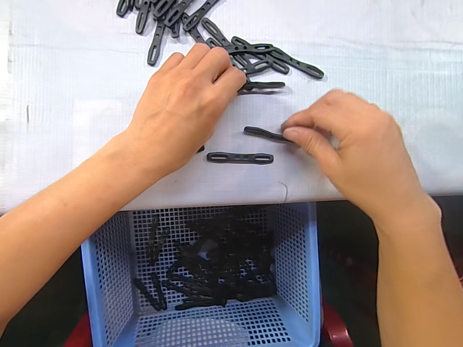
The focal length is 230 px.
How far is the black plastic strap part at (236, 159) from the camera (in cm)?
24.2
